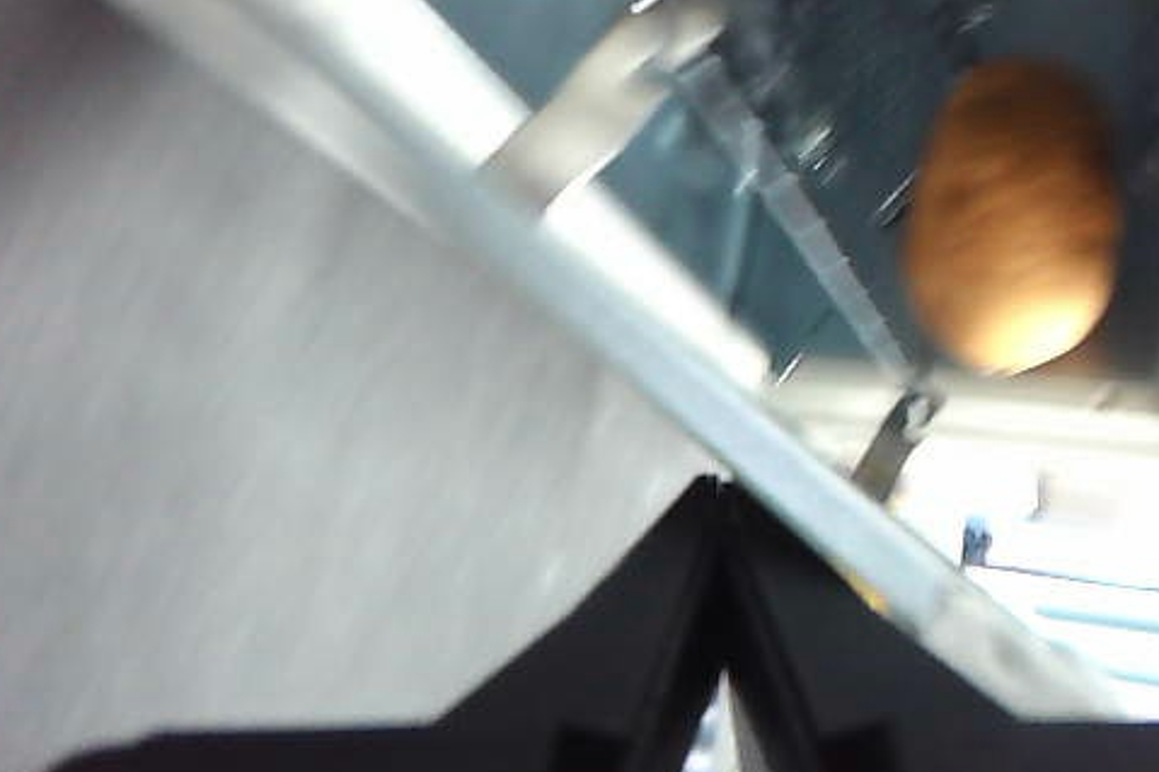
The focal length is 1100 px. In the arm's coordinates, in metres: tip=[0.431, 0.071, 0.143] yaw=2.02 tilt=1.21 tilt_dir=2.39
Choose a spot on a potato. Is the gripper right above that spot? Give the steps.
Potato: at (1017, 214)
Spot straight below the gripper: (728, 550)
Offset right in the image ~ 0.186 m
Offset up in the image ~ 0.046 m
Image right, in the arm's axes = (cos(yaw), sin(yaw)) = (cos(2.02), sin(2.02)) = (-0.434, 0.901)
Image up, in the arm's axes = (-sin(yaw), cos(yaw)) = (-0.901, -0.434)
Move = offset right * image right + offset up * image up = 0.186 * (-0.434, 0.901) + 0.046 * (-0.901, -0.434) = (-0.122, 0.148) m
Goal = tip + move = (0.431, 0.071) + (-0.122, 0.148) = (0.309, 0.219) m
Distance to move = sqrt((-0.122)**2 + 0.148**2) = 0.192 m
Lined up (within 0.02 m)? 0.192 >= 0.02, so no
